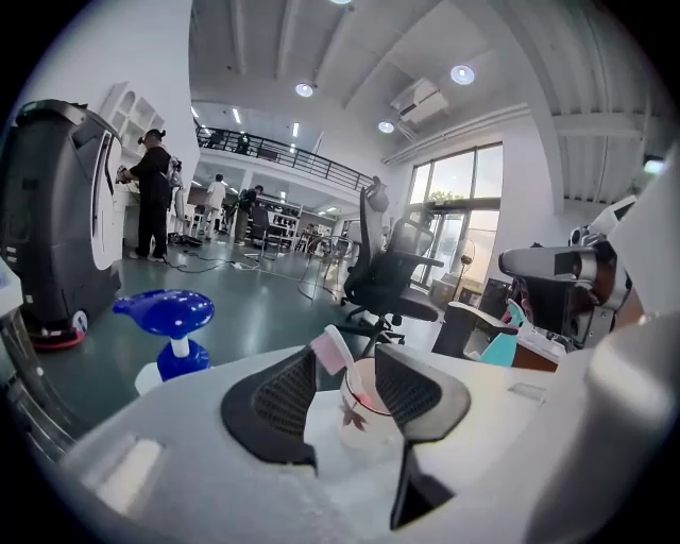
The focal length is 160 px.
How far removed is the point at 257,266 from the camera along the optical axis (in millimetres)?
2316

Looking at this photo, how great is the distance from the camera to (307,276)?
2556mm

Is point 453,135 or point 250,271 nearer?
point 250,271

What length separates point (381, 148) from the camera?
17.724 feet

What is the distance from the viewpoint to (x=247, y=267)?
211.9cm

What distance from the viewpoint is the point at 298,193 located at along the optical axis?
5680mm

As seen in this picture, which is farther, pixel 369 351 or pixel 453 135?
pixel 453 135

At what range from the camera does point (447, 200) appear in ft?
12.762

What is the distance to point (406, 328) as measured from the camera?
157.8 cm

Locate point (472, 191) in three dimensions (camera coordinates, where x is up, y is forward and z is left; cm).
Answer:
(200.4, 326.6, -337.7)

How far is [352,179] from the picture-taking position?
5.471 meters

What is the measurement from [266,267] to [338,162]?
16.192 ft

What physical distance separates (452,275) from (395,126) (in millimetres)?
5306

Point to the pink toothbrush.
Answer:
(332, 349)

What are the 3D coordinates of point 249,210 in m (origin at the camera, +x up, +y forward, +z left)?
(1.380, 3.396, 2.220)

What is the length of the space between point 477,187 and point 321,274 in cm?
444.6

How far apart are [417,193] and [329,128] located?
3.957 meters

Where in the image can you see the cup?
(359, 412)

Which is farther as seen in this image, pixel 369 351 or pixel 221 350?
pixel 369 351
